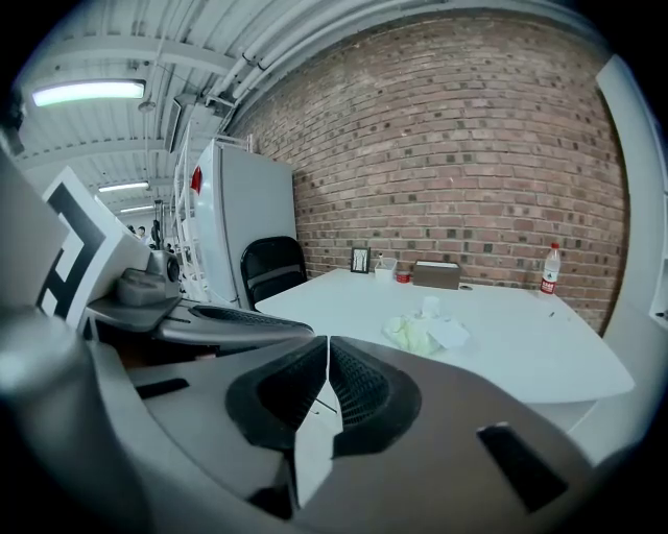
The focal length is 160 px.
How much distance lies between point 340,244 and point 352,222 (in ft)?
0.52

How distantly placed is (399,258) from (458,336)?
22.99 inches

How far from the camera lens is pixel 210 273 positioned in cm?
85.0

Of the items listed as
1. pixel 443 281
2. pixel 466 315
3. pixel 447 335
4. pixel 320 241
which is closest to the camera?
pixel 447 335

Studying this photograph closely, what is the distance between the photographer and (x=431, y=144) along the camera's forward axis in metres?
0.57

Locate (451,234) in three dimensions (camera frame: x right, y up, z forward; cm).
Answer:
(55.5, 12.9, 62.3)

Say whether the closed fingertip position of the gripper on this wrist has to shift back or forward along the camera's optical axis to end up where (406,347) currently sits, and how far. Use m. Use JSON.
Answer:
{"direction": "forward", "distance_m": 0.180}

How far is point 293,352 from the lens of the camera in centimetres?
8.1

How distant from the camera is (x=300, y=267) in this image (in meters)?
1.09

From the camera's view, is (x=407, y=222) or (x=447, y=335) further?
(x=407, y=222)

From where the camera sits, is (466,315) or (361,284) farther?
(361,284)

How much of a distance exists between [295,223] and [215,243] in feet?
1.99

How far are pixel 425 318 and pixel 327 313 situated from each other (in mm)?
308

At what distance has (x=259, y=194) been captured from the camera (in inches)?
32.06

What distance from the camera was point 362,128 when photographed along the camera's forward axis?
727mm

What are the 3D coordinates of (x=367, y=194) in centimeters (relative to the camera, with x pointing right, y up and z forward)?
(19.8, 37.0, 81.4)

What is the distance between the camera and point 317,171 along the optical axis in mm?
957

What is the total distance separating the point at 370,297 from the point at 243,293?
0.65m

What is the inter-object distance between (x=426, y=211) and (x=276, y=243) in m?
0.83

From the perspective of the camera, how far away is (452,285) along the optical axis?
55.9cm

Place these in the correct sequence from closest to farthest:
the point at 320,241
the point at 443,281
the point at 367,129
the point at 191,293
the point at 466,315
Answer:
the point at 466,315
the point at 443,281
the point at 367,129
the point at 320,241
the point at 191,293

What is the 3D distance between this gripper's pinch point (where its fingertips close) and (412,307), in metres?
0.49

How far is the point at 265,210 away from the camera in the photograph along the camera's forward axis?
0.86 meters

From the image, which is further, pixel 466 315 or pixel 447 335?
pixel 466 315

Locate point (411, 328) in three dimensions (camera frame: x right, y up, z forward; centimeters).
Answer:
(16.6, -13.8, 29.4)

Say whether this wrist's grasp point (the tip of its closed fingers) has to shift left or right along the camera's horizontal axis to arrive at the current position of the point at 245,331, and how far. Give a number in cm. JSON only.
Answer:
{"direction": "left", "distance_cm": 4.0}

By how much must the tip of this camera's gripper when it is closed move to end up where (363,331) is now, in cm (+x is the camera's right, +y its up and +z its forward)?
(9.5, -13.9, 30.2)
